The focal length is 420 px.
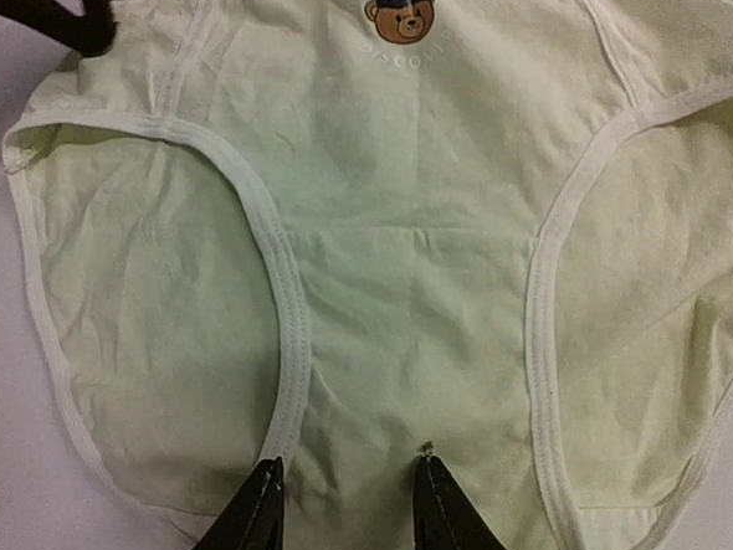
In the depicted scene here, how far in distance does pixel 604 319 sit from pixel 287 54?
126 millimetres

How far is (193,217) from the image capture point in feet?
0.391

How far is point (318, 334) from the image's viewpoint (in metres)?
0.109

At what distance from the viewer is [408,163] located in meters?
0.111

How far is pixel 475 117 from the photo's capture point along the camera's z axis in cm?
11.2

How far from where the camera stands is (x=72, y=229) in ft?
0.409

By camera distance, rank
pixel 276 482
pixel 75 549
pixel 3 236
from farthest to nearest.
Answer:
1. pixel 3 236
2. pixel 75 549
3. pixel 276 482

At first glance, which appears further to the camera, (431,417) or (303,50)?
(303,50)

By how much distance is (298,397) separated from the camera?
0.107 metres

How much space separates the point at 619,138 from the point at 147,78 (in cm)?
16.2

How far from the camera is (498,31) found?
0.378 feet

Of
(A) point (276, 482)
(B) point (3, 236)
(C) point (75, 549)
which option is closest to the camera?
(A) point (276, 482)

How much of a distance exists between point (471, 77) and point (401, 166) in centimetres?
3.6

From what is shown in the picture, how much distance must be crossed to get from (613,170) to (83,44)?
0.636 feet

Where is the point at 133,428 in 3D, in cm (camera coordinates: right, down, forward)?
(-7.1, 4.8, 11.1)

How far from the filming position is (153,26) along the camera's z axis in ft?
0.434

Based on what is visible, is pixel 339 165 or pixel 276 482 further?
pixel 339 165

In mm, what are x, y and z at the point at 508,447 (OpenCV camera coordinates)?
(37, 45, 101)

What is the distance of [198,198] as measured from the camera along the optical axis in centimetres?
12.0

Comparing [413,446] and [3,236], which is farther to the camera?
[3,236]

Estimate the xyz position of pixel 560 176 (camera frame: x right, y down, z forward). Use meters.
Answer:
(0.055, -0.027, 0.109)

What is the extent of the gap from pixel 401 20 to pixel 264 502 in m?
0.137

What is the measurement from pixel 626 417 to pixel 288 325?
10.0cm
